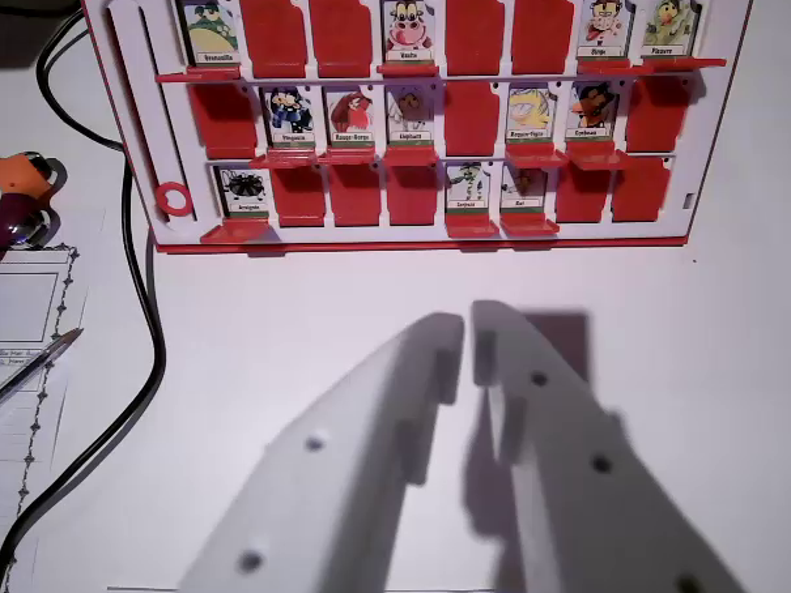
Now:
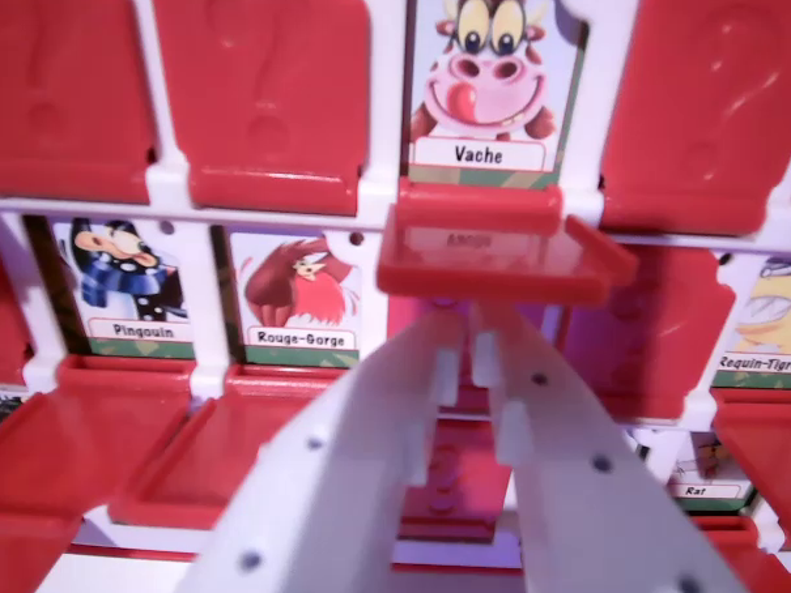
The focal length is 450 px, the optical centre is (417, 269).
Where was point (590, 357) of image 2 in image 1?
[456, 129]
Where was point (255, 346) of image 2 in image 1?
[335, 142]
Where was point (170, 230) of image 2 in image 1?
[308, 89]
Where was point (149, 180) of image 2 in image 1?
[305, 69]
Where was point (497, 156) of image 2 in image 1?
[415, 55]
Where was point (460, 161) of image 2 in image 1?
[403, 57]
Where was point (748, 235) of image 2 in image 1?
[496, 73]
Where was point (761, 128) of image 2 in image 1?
[490, 36]
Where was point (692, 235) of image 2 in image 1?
[479, 76]
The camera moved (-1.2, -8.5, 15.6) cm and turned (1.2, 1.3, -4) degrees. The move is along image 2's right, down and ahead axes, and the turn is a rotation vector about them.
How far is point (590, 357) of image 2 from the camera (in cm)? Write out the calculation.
Same point in image 1: (456, 129)
Lens distortion: small
Without the rotation = (456, 129) rotated by (-1.2, -1.3, 4) degrees = (455, 142)
Disparity in y = 142 − 357 = -215 px
Pixels from centre = 142 − 269 = -127 px
Depth = (focal length × move down − pixels from centre × move ahead) ÷ disparity = (450 × (-8.5) − (-127) × 15.6) ÷ (-215) = (-3825 − (-1981.2)) ÷ (-215) = -1843.8 ÷ (-215) = 8.6 cm
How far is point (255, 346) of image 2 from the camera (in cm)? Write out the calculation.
Same point in image 1: (335, 142)
Lens distortion: small
Without the rotation = (335, 142) rotated by (-1.2, -1.3, 4) degrees = (334, 146)
Disparity in y = 146 − 346 = -200 px
Pixels from centre = 146 − 269 = -123 px
Depth = (focal length × move down − pixels from centre × move ahead) ÷ disparity = (450 × (-8.5) − (-123) × 15.6) ÷ (-200) = (-3825 − (-1918.8)) ÷ (-200) = -1906.2 ÷ (-200) = 9.5 cm
